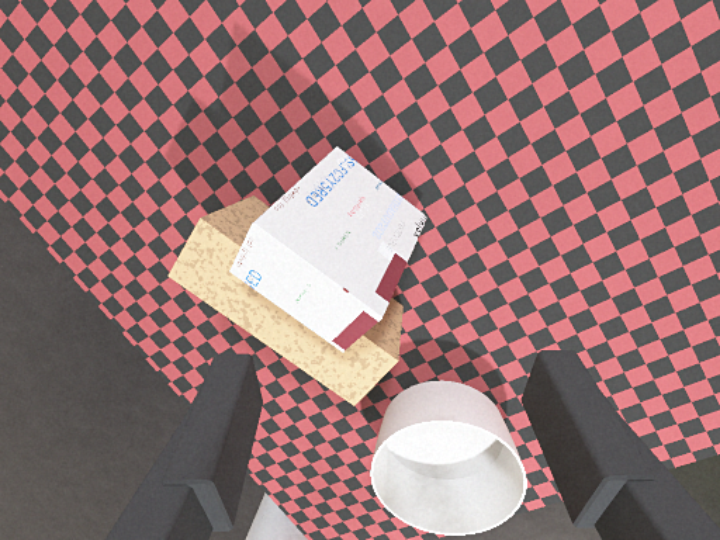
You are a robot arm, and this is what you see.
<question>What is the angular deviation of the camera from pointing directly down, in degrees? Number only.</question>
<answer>22</answer>
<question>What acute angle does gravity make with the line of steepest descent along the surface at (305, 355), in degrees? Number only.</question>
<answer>90</answer>
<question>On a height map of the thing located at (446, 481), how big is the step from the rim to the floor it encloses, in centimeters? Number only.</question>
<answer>4.3</answer>
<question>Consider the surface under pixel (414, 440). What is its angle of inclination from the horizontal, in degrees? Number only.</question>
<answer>0</answer>
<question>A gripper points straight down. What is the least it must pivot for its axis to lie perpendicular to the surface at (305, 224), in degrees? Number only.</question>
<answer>68</answer>
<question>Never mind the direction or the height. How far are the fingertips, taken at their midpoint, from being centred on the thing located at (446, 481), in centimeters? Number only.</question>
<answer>17.3</answer>
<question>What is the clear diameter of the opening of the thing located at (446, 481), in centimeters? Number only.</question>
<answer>10.2</answer>
